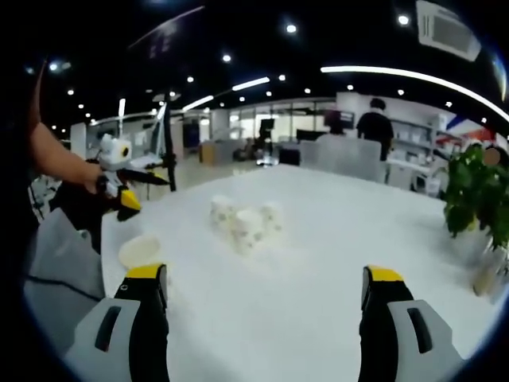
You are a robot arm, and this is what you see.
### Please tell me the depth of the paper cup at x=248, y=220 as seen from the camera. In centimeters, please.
30.8 centimeters.

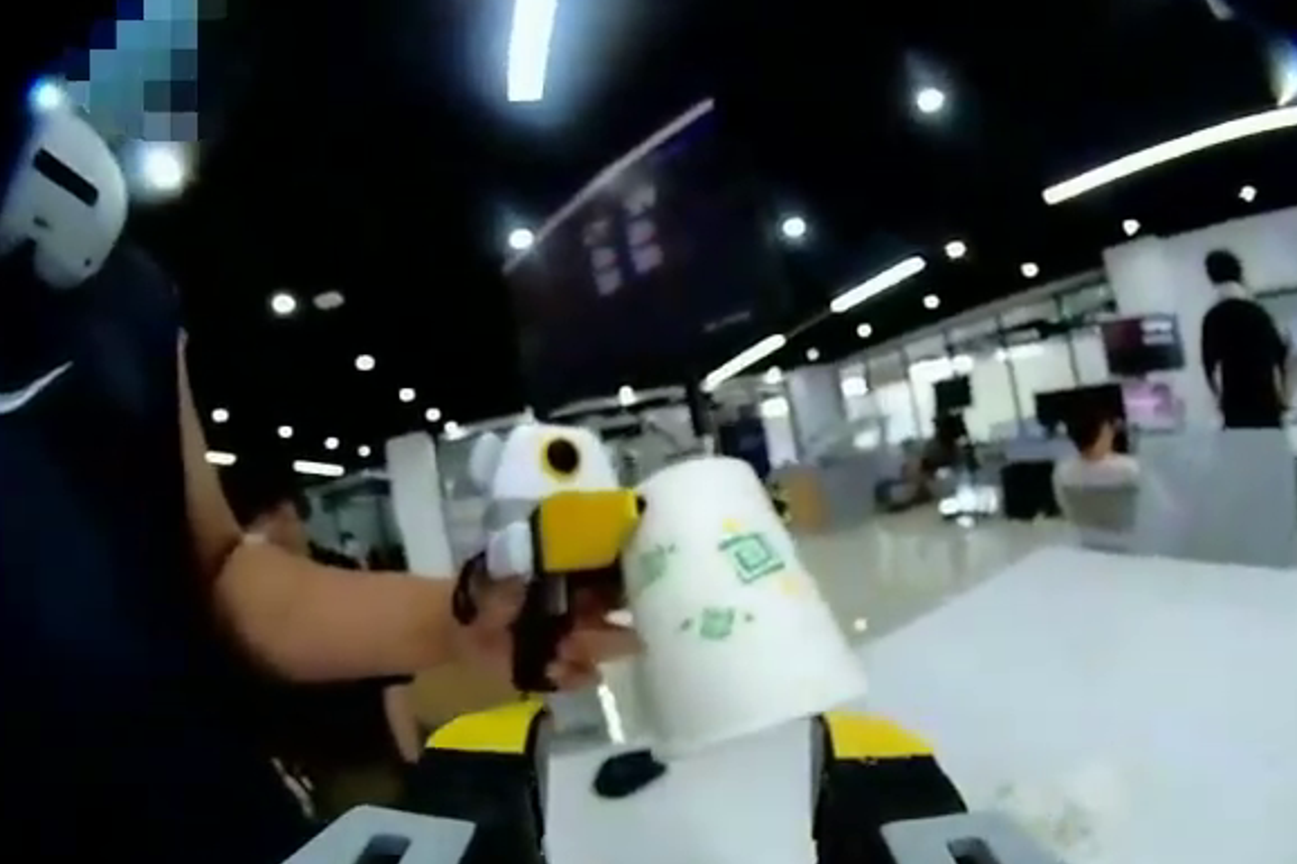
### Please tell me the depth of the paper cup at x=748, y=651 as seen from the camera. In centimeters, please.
10.8 centimeters.

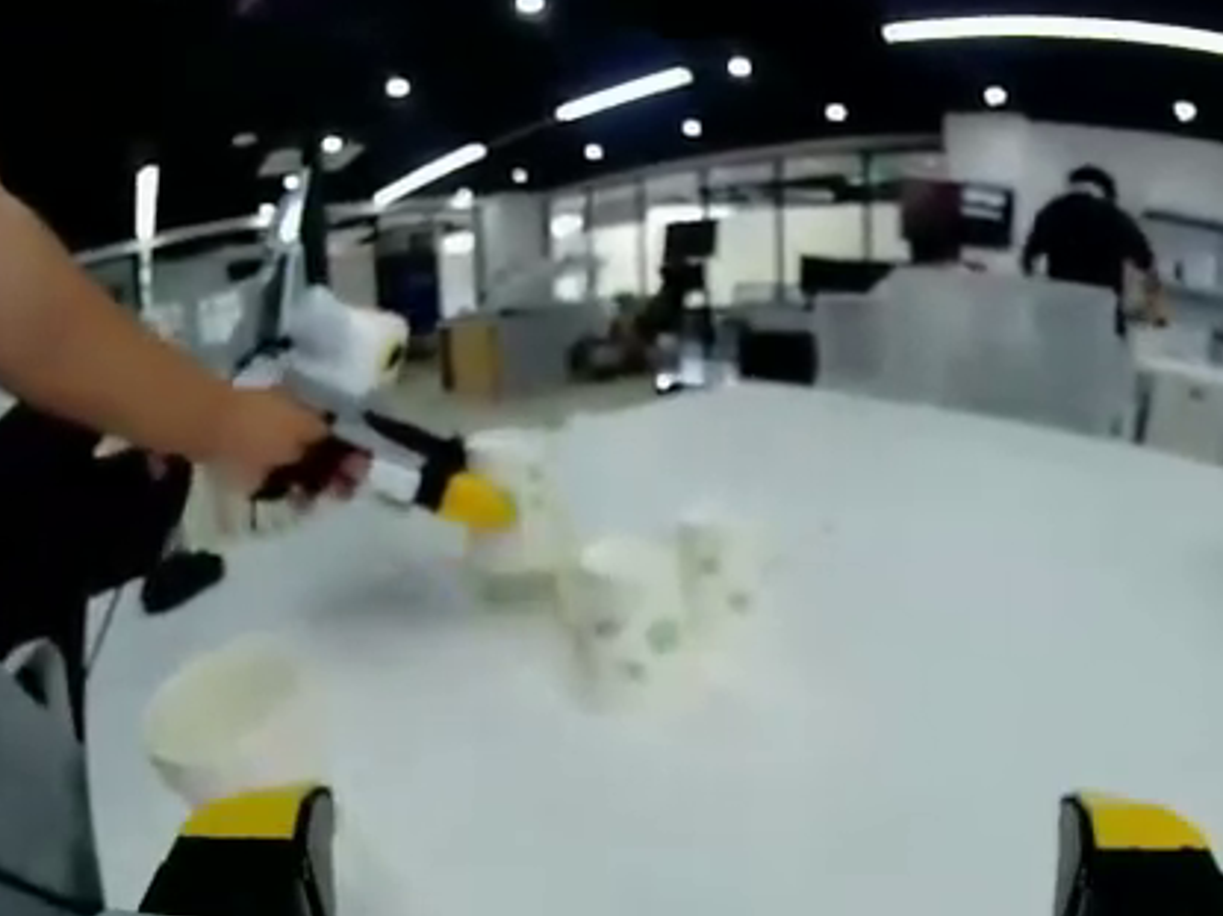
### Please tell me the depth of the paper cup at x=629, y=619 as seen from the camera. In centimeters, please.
30.7 centimeters.

